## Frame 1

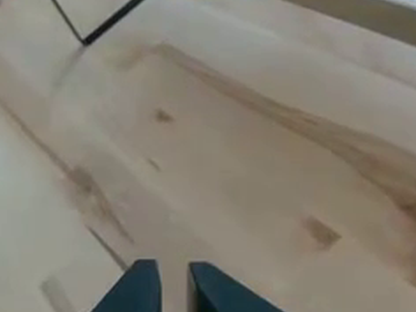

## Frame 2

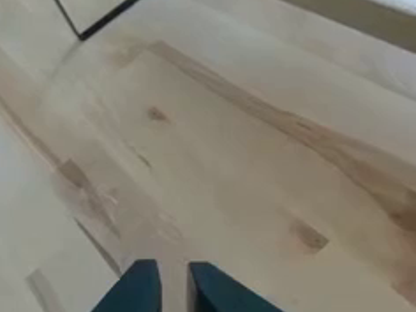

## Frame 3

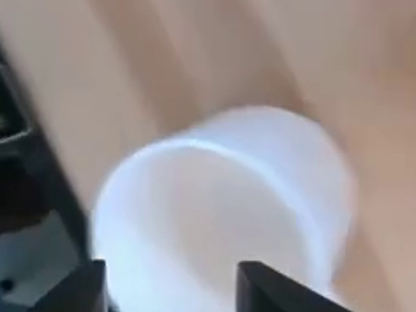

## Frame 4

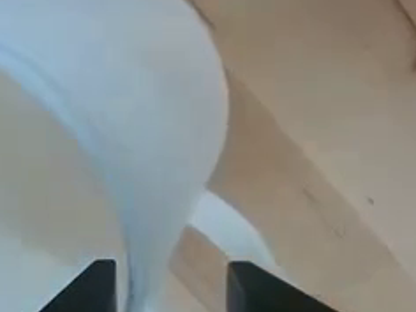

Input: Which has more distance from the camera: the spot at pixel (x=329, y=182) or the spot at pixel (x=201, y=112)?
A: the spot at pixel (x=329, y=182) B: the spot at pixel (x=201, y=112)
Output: A
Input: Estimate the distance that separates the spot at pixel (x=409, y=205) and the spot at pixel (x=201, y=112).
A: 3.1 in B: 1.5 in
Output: A
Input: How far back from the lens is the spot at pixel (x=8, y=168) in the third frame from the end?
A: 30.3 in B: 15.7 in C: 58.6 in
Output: B
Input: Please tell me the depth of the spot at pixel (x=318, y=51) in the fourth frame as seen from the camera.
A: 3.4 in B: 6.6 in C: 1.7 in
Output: B
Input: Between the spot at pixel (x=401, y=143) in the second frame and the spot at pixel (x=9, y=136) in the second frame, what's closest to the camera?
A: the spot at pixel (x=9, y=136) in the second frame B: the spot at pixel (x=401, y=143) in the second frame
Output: B
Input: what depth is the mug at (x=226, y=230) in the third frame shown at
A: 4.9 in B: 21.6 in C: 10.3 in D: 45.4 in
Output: C
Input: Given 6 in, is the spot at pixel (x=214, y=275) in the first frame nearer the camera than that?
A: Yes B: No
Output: A
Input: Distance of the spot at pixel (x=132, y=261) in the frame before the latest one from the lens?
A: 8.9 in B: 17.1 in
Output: A
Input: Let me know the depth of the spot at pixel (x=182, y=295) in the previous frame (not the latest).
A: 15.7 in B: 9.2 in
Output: B
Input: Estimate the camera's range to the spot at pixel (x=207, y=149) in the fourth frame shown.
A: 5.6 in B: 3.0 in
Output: A
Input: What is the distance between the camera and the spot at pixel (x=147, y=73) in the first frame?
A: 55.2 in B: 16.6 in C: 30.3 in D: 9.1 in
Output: B
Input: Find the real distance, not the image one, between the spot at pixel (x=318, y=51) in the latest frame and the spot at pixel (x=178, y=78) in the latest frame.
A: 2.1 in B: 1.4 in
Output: A
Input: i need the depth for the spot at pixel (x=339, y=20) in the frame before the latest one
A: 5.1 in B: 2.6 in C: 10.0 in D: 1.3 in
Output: C
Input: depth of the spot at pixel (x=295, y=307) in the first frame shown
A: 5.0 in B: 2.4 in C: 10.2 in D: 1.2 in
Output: C
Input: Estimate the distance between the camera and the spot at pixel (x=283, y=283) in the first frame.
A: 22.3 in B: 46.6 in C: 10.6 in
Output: C
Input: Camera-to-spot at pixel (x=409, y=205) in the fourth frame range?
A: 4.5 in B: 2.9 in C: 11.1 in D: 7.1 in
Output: D
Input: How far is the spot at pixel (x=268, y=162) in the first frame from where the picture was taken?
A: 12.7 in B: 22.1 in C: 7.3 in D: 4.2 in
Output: A
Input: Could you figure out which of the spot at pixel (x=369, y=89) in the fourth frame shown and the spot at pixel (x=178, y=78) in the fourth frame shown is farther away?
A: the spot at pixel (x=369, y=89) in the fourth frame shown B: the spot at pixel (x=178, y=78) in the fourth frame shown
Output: A
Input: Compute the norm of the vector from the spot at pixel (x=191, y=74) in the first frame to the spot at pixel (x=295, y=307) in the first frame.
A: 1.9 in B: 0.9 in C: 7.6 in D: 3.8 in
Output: C
